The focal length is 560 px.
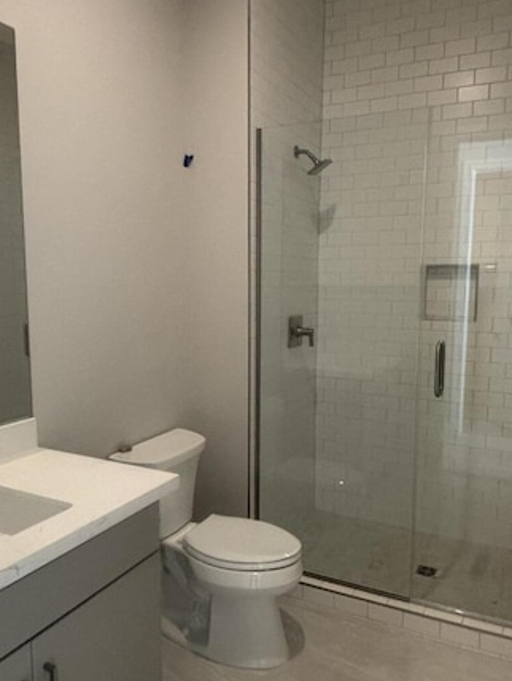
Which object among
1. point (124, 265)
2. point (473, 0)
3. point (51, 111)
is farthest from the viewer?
point (473, 0)

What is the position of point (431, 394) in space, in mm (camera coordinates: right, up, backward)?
(878, -274, -2787)

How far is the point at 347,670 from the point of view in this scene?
78.6 inches

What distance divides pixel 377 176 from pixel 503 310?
0.92m

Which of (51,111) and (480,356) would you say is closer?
(51,111)

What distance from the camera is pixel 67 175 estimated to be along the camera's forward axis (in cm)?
190

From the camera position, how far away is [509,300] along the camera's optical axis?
8.87 feet

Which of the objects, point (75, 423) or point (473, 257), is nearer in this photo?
point (75, 423)

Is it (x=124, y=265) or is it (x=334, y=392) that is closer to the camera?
(x=124, y=265)

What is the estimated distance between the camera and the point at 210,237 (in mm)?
2491

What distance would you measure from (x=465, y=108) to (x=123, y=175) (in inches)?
67.4

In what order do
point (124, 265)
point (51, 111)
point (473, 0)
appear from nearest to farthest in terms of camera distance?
point (51, 111)
point (124, 265)
point (473, 0)

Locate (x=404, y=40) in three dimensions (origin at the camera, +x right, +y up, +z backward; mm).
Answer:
(750, 1505, -2856)

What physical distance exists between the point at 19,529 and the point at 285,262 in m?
1.71

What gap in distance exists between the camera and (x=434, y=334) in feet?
9.10

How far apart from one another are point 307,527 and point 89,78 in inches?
85.9

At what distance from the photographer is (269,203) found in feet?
8.39

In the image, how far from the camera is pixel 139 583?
1.42m

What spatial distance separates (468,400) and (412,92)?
1.59 m

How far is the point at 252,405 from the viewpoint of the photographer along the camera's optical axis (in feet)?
8.14

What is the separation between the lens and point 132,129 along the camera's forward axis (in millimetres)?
2179

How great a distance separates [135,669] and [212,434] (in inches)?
47.6

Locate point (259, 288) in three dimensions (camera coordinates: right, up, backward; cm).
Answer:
(2, 23, -250)
